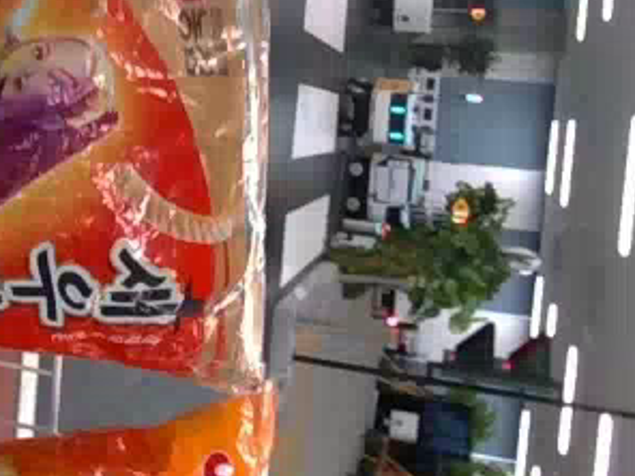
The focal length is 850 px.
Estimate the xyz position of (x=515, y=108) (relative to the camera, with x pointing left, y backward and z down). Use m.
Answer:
(-1.970, -8.573, -1.312)

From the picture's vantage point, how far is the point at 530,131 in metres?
8.610

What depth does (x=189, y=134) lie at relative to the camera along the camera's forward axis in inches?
11.15

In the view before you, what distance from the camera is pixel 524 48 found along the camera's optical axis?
8475mm

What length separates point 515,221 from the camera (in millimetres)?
8783

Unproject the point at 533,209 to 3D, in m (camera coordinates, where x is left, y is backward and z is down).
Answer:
(-2.146, -8.765, -0.313)

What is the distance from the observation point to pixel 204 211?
0.945ft

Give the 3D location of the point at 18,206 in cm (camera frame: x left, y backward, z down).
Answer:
(9.7, -26.9, -1.0)

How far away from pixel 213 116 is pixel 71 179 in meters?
0.052

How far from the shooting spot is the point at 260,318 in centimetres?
32.0

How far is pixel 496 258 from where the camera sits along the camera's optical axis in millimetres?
8246

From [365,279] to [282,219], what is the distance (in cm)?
207.7

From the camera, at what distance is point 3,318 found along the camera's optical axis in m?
0.287

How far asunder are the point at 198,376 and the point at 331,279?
721.3 cm

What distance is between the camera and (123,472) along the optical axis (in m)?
0.328

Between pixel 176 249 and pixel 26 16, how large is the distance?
0.095 meters
